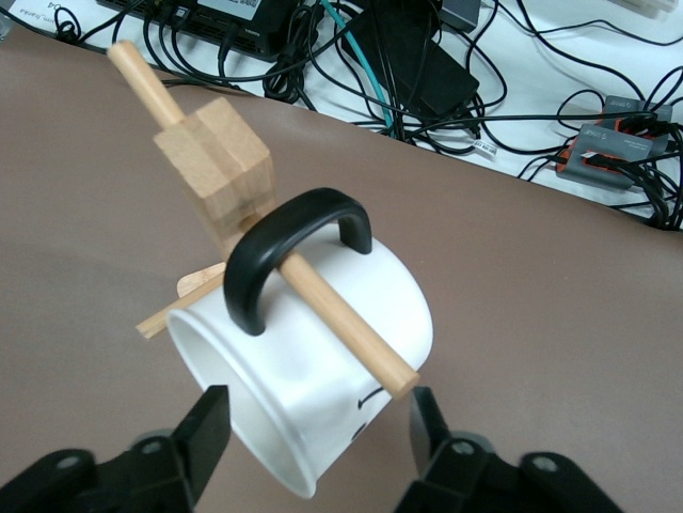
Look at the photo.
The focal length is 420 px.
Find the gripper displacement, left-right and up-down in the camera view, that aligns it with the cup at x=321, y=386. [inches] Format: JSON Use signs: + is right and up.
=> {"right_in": 0.1, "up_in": 0.7}
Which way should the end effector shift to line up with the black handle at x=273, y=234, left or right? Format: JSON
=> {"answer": "left"}
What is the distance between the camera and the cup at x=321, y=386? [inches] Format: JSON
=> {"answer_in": 5.8}
